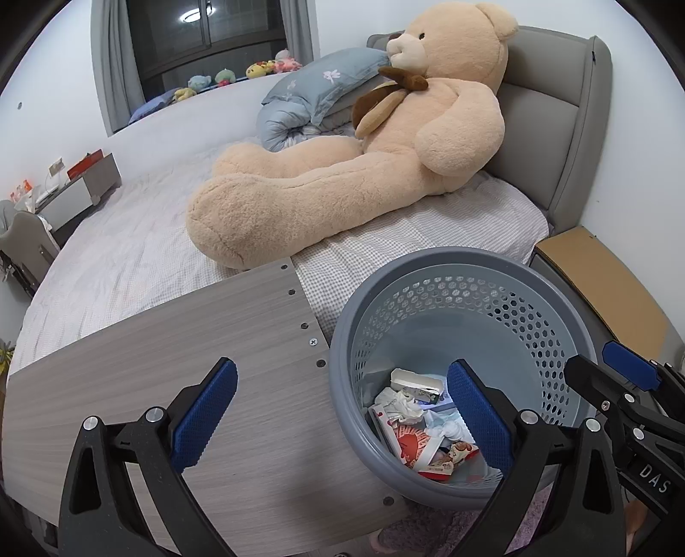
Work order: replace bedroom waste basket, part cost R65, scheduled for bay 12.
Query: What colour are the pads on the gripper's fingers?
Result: The pads on the gripper's fingers are blue.
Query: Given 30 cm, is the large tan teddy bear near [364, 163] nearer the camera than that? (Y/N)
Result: N
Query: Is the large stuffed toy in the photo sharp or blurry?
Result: Sharp
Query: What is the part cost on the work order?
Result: R65
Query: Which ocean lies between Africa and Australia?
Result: The Indian Ocean lies between Africa and Australia.
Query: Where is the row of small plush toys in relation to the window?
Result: Below the window, on the ledge
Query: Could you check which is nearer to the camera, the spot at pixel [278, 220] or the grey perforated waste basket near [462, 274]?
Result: The grey perforated waste basket near [462, 274]
